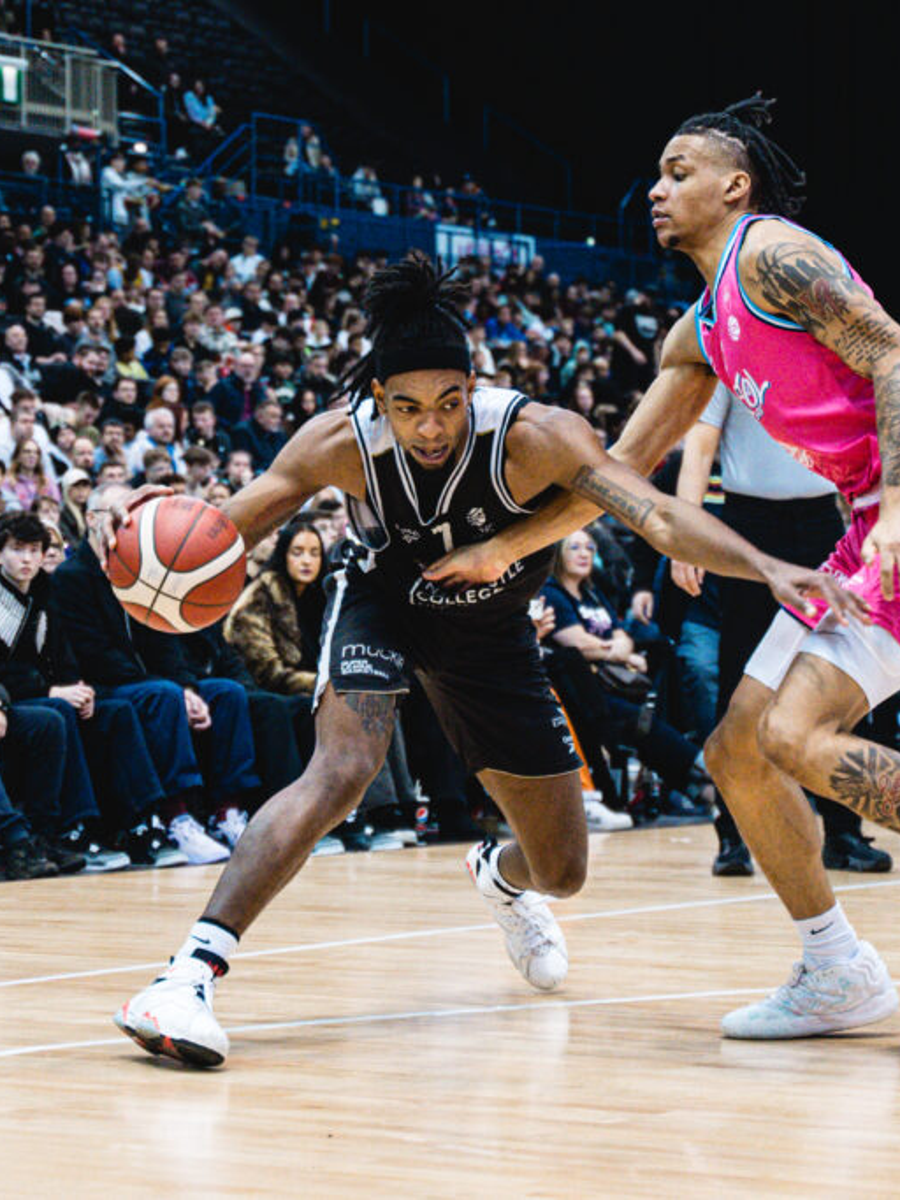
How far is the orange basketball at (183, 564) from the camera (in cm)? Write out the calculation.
Opposite edges: (103, 565), (246, 564)
True size ≈ 31.3 cm
Size in the image = √((246 − 103)² + (565 − 564)²) = 143 px
Focal length ≈ 2000 px
Distance = focal length × true size / size in the image = 2000 × 31.3 / 143 = 437.8 cm
